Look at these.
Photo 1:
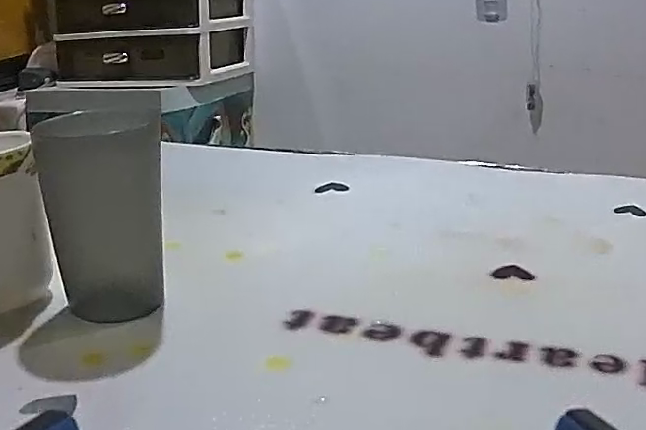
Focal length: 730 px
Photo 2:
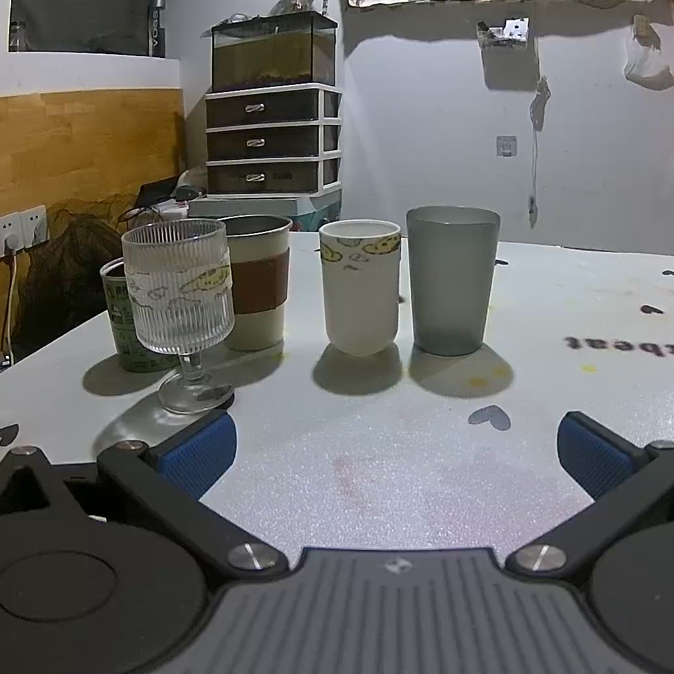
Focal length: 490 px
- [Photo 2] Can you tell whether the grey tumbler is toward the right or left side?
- right
